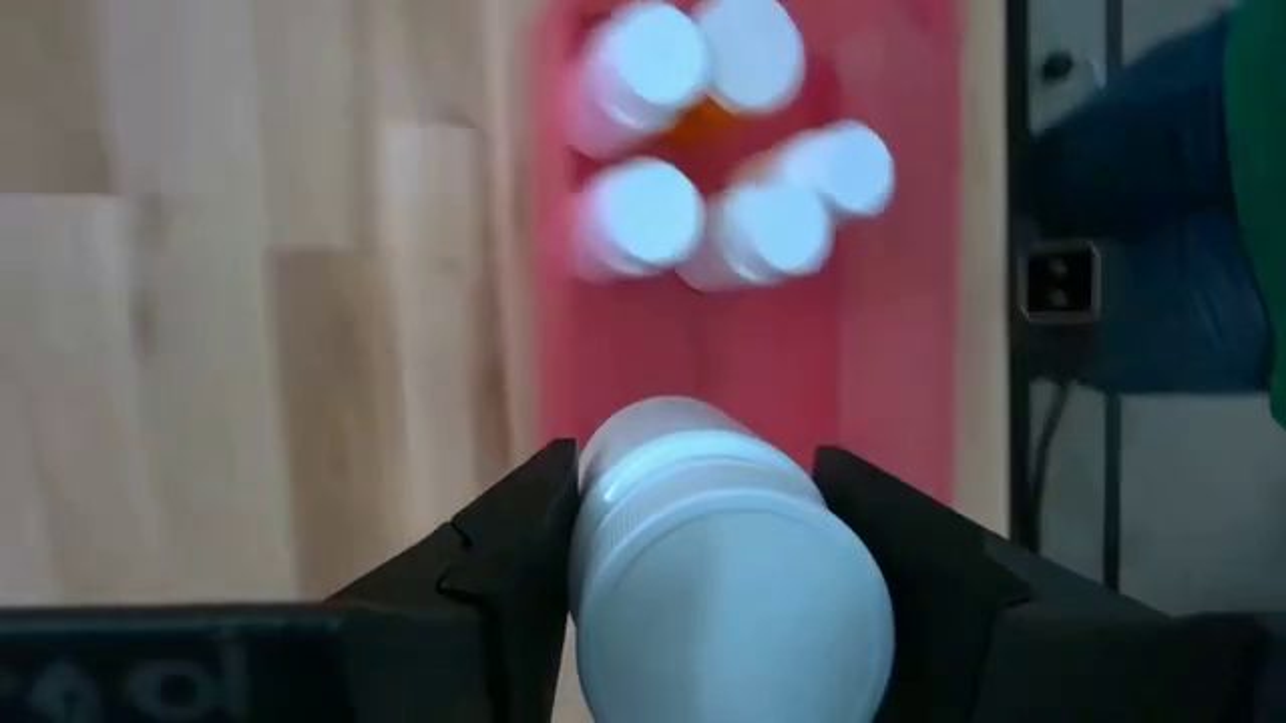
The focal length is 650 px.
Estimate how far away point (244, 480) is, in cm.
24.3
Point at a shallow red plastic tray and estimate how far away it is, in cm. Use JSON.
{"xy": [818, 358], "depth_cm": 34.9}
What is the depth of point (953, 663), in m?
0.07
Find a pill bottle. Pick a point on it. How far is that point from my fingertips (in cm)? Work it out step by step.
Where the fingertips would meet: at (707, 480), depth ≈ 11.0 cm
Pill bottle: at (639, 81), depth ≈ 22.3 cm
Forward = object depth − fingertip depth = 22.3 − 11.0 = 11.3 cm
Right of the fingertips ≈ -1.3 cm
Down from the fingertips ≈ -11.7 cm
Distance = √(forward² + right² + down²) = √(11.3² + (-1.3)² + (-11.7)²) = 16.3 cm
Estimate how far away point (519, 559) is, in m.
0.07
